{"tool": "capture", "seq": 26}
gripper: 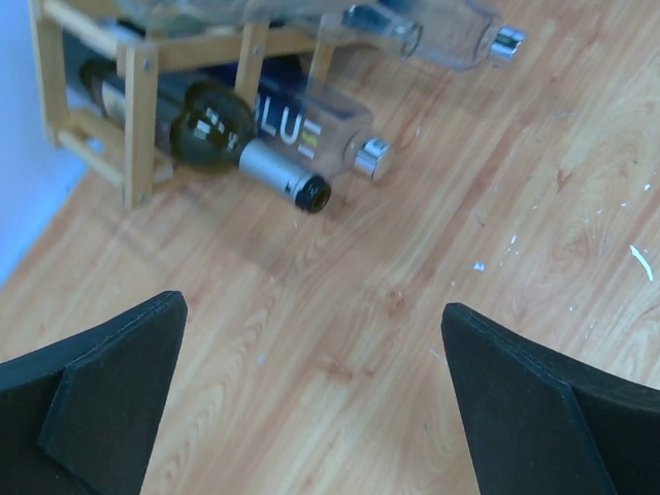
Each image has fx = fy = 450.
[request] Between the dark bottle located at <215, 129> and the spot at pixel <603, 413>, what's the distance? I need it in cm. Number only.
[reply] 31.6
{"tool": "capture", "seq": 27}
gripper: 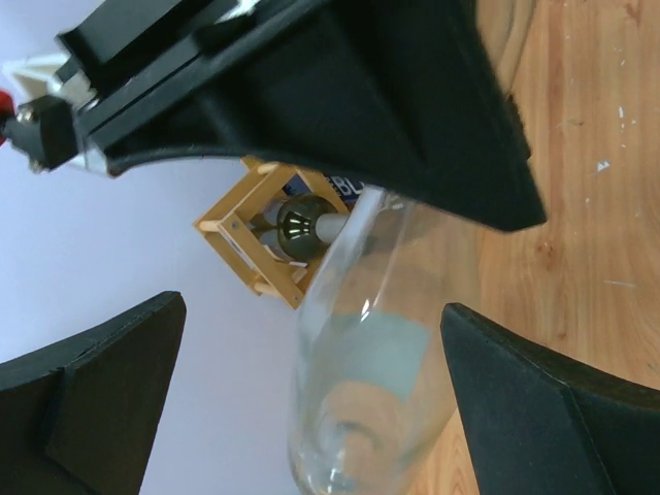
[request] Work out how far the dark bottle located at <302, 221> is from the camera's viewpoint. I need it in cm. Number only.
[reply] 45.0
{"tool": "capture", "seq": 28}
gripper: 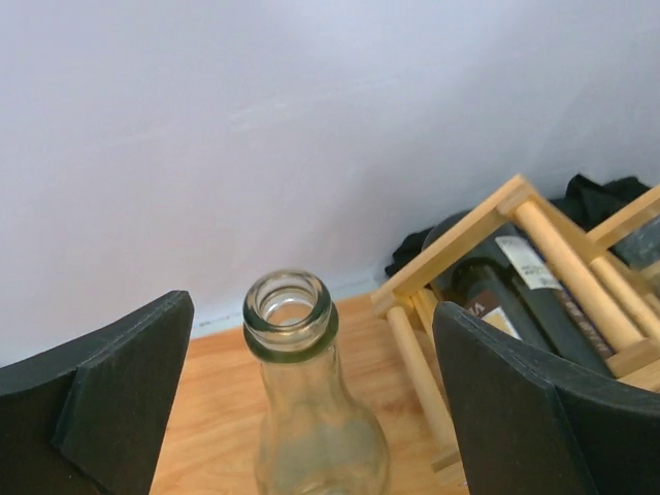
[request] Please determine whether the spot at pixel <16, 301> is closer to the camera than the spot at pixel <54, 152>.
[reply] Nope
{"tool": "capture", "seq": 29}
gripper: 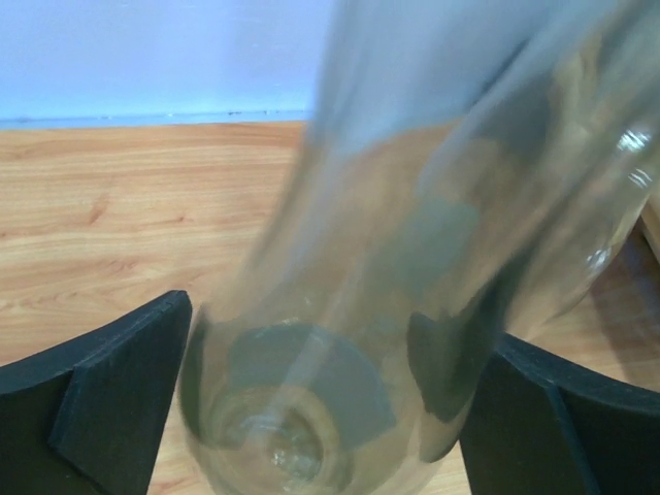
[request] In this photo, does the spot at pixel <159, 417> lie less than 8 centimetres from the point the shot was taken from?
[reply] Nope
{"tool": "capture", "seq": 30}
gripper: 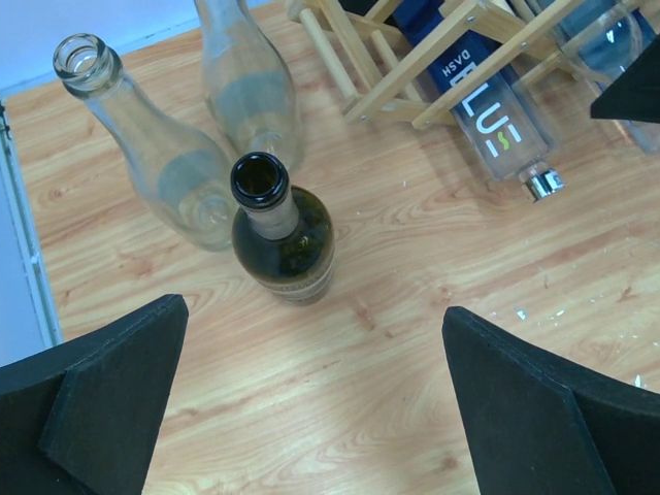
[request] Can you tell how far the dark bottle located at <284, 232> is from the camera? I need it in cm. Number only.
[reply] 26.8
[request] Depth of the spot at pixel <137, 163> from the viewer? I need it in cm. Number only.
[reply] 30.5
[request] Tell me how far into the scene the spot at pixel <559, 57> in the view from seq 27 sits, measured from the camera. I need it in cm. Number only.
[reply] 39.6
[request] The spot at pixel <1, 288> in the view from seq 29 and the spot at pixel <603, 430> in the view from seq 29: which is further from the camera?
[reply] spot at pixel <1, 288> in the view from seq 29
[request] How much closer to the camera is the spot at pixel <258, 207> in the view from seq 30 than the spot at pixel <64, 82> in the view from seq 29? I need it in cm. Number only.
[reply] 12.3
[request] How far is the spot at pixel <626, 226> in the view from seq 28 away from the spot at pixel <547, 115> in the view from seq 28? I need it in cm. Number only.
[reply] 16.9
